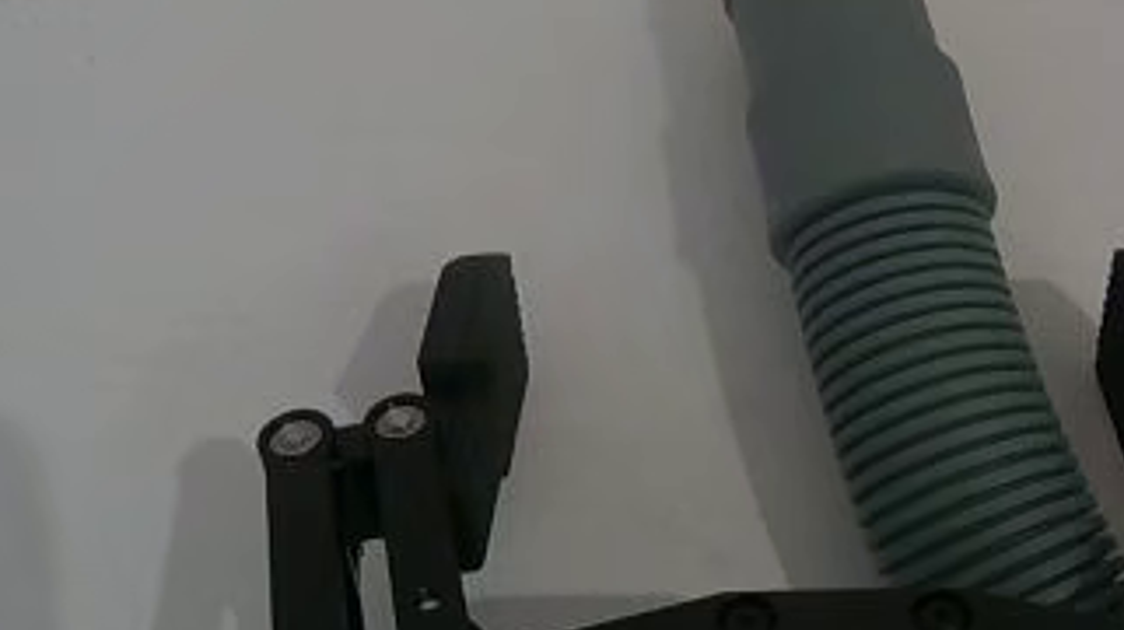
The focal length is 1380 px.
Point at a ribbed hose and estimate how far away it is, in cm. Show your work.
Position in the image: (971, 498)
Opposite edges: (842, 462), (1040, 383)
Apparent size = sqrt((1040 - 842)^2 + (462 - 383)^2) = 213 px
Real size ≈ 2.1 cm
Distance from the camera = focal length * real size / apparent size = 1380 * 2.1 / 213 = 13.6 cm
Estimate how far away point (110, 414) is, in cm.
13.4
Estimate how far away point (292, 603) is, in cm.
11.3
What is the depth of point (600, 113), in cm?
15.5
